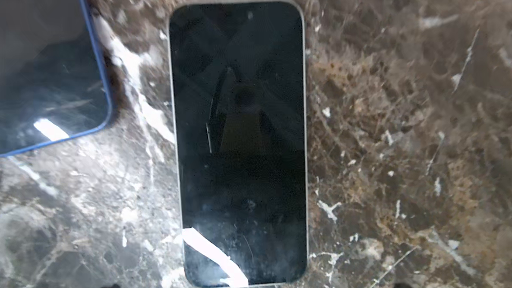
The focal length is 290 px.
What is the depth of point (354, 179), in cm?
17.0
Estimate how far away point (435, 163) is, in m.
0.17
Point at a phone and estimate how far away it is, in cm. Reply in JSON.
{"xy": [235, 42], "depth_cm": 15.4}
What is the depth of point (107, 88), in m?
0.15
